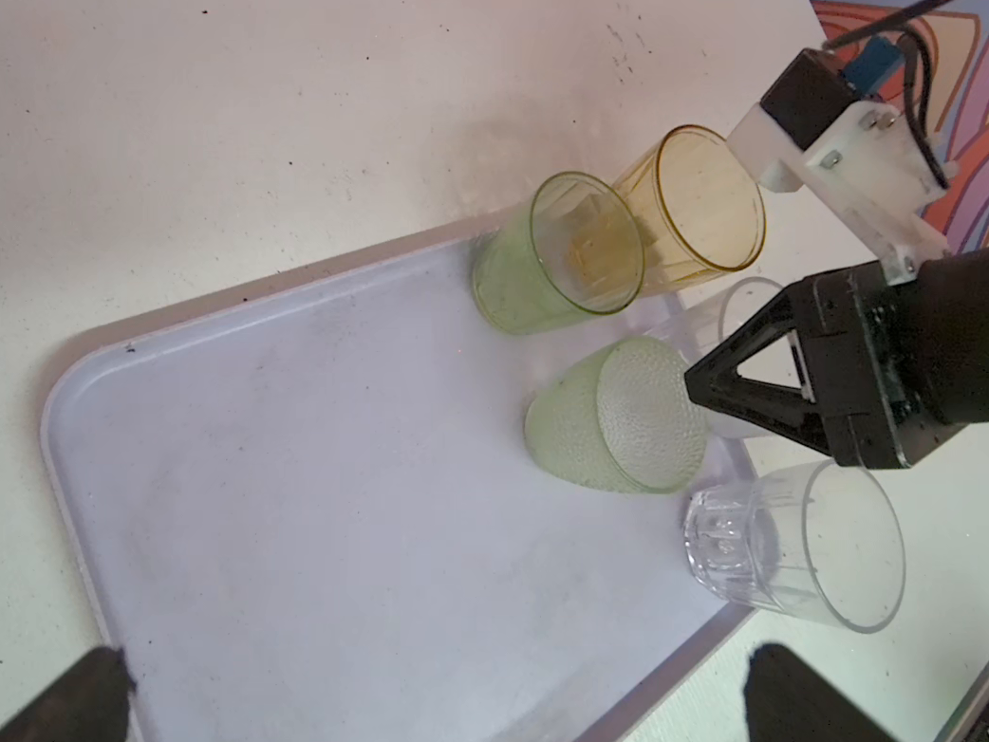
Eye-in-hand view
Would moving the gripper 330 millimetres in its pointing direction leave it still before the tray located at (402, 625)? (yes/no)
No
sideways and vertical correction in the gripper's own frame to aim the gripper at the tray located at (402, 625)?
You'd move 13 millimetres left and 177 millimetres down.
